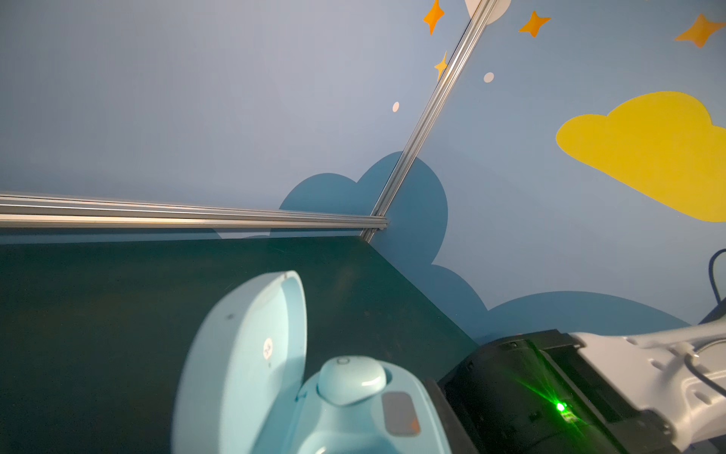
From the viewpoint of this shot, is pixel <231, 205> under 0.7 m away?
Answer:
Yes.
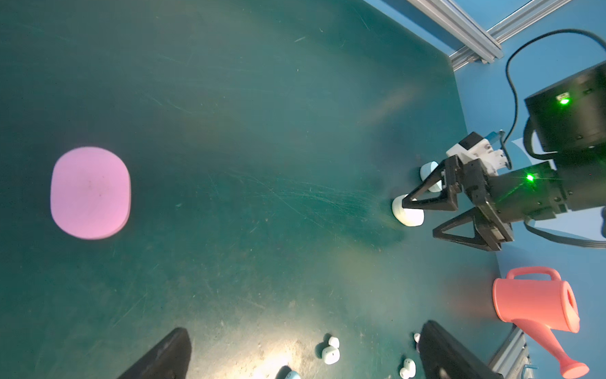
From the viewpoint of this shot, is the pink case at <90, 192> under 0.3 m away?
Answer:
Yes.
